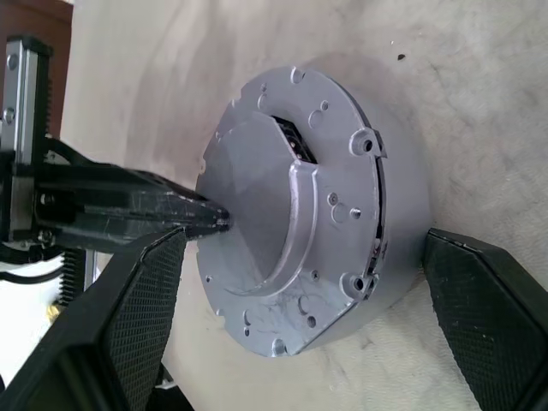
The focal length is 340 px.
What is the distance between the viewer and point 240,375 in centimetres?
17.3

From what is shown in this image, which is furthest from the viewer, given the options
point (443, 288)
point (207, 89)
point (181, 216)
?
point (207, 89)

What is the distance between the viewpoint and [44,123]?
0.454 feet

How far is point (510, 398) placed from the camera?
0.211 ft

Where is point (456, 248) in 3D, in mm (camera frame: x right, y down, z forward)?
(43, 10, 78)

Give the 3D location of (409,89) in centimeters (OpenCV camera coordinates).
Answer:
(4.6, -3.8, 11.0)

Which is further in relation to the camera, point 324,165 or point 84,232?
point 84,232

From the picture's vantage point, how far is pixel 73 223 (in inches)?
5.23

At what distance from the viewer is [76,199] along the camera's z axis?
0.131 m

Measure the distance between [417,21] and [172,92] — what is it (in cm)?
18.2

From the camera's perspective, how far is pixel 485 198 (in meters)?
0.093

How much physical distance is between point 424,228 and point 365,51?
71 mm

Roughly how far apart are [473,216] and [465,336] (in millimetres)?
35

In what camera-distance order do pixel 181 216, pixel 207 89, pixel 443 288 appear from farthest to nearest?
pixel 207 89 → pixel 181 216 → pixel 443 288

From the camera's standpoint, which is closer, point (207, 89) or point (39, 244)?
point (39, 244)

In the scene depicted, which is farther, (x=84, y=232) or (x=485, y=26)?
(x=84, y=232)

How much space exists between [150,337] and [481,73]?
0.358 ft

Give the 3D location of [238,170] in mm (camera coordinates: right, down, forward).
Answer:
(-11, -12, 119)

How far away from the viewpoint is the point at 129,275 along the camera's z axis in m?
0.067

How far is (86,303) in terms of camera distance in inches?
2.41

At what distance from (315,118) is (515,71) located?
53 millimetres

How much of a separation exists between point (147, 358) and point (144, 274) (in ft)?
0.058

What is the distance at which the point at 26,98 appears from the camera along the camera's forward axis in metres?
0.133
